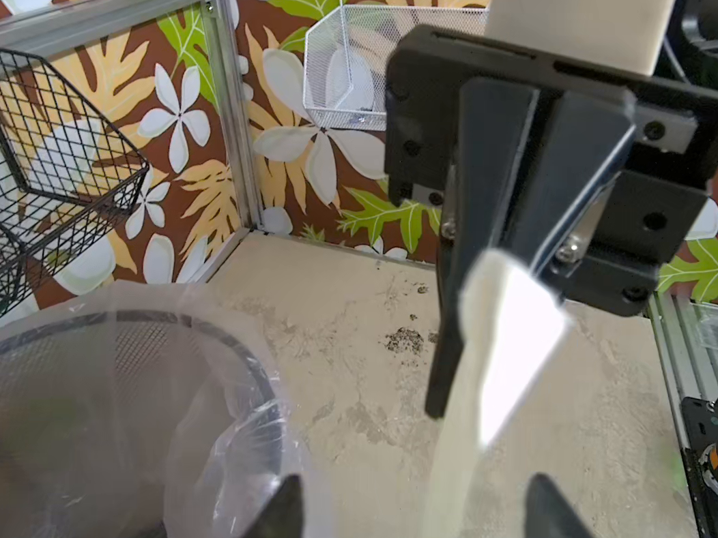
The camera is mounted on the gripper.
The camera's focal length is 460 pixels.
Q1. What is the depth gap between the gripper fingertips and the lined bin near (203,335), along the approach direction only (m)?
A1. 0.191 meters

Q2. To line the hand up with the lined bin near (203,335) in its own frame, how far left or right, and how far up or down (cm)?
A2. 14.4 centimeters left, 10.6 centimeters down

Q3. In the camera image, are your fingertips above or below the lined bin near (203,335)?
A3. below

